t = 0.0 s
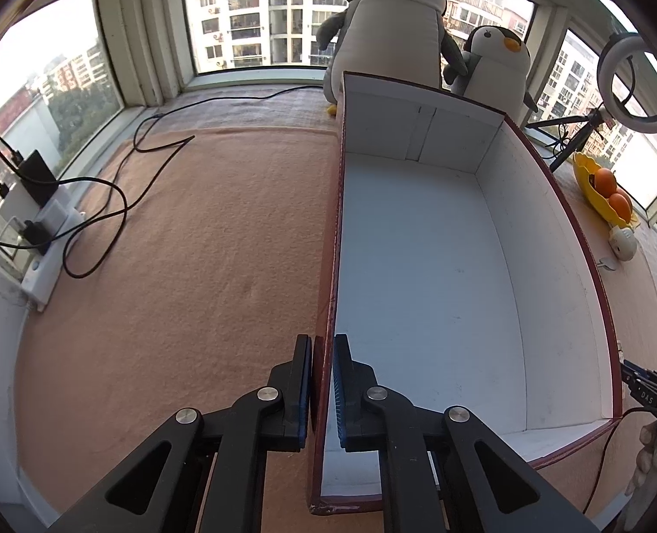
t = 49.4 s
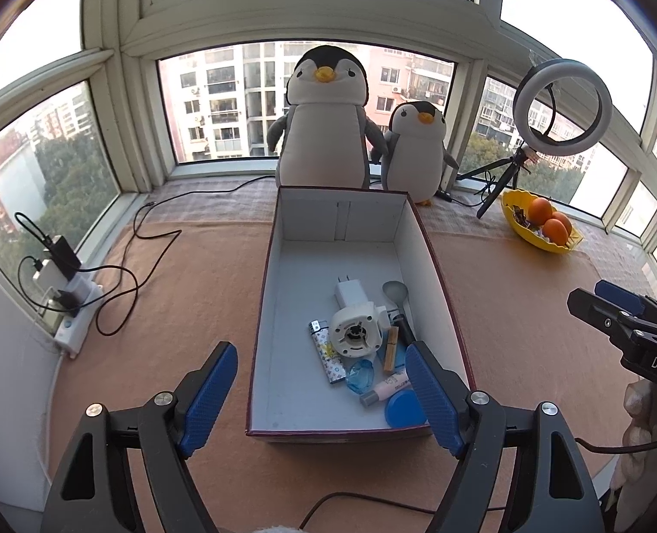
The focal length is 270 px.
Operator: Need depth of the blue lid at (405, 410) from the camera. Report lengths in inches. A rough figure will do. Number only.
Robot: 10
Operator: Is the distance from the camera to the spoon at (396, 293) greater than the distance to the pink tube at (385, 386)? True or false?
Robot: true
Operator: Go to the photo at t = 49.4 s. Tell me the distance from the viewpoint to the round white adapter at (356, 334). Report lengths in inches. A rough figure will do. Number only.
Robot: 12
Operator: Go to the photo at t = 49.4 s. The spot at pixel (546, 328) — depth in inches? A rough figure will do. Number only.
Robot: 13
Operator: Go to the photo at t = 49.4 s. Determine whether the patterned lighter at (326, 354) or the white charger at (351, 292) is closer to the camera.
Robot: patterned lighter
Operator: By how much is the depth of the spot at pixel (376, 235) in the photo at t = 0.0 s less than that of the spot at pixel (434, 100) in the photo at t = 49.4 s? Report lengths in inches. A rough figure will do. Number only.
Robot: 9
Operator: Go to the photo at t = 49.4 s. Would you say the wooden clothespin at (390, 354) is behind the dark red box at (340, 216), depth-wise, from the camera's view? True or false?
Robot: false
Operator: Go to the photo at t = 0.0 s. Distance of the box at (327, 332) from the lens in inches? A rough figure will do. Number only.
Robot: 3
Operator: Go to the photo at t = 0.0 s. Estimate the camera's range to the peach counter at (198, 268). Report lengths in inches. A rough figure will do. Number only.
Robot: 8
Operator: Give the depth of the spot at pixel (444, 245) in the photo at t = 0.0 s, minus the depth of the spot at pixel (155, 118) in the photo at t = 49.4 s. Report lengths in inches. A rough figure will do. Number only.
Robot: -8
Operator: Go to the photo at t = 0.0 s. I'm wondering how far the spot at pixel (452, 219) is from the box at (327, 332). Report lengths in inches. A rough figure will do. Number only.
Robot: 9
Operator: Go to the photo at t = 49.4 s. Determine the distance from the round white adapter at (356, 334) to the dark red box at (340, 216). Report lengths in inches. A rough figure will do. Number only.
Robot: 7
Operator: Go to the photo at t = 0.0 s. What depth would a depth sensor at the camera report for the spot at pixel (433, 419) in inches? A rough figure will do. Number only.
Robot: 3
